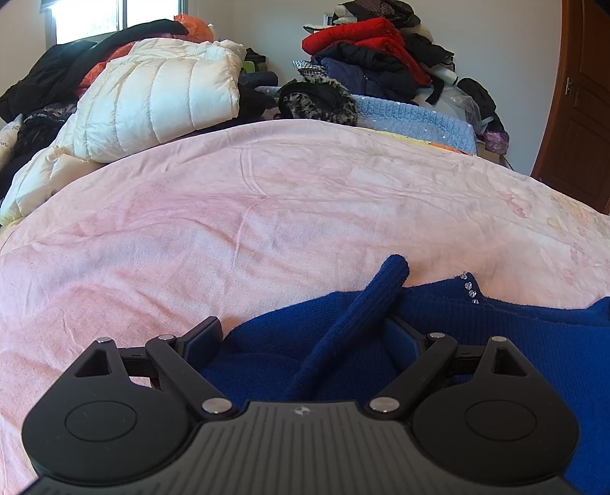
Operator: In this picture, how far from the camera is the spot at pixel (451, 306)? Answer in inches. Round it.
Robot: About 6 in from the camera.
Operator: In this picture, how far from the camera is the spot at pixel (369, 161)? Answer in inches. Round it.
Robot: About 12 in from the camera.
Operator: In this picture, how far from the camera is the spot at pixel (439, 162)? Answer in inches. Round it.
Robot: About 13 in from the camera.
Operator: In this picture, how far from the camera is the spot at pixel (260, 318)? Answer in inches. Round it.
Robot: About 6 in from the camera.
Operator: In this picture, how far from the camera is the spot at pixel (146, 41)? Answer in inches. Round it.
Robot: About 16 in from the camera.
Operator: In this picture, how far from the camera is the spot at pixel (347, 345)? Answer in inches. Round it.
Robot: About 5 in from the camera.
